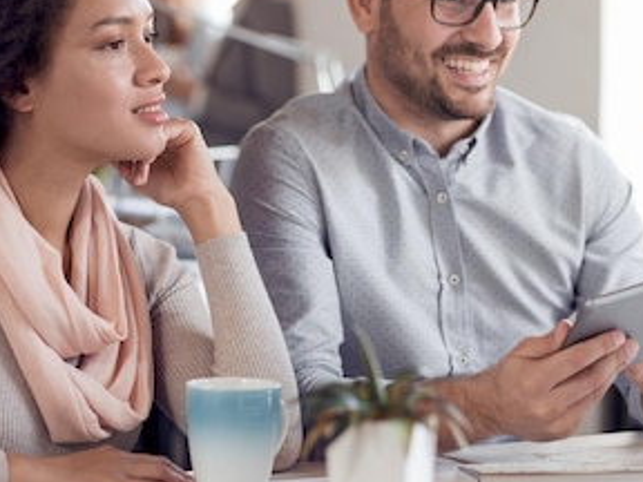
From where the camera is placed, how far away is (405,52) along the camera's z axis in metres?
2.18

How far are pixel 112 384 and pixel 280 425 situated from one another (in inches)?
10.6

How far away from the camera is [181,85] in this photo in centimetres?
476

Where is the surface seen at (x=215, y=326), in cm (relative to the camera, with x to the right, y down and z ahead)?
(-10, 8, 176)

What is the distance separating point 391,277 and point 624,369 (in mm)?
465

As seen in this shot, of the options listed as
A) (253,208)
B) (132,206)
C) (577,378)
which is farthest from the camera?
(132,206)

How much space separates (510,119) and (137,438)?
2.37 ft

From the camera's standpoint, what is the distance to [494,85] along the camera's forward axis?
2.21 meters

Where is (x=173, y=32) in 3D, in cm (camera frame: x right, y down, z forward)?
(-41, -58, 504)

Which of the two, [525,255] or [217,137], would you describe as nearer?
[525,255]

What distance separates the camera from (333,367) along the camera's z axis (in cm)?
197

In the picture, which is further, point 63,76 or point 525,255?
point 525,255

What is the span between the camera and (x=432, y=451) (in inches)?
46.7

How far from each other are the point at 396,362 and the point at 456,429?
913mm

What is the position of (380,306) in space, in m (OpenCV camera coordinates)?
(0.07, 0.08, 2.09)

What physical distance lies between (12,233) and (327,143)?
57 centimetres

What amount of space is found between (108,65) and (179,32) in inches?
130

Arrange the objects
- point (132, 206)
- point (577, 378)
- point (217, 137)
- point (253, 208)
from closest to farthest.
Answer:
point (577, 378) → point (253, 208) → point (132, 206) → point (217, 137)

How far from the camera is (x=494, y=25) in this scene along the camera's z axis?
2.17 metres

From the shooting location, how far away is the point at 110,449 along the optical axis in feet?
5.11

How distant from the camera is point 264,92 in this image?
181 inches

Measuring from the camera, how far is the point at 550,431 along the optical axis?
1.67 m
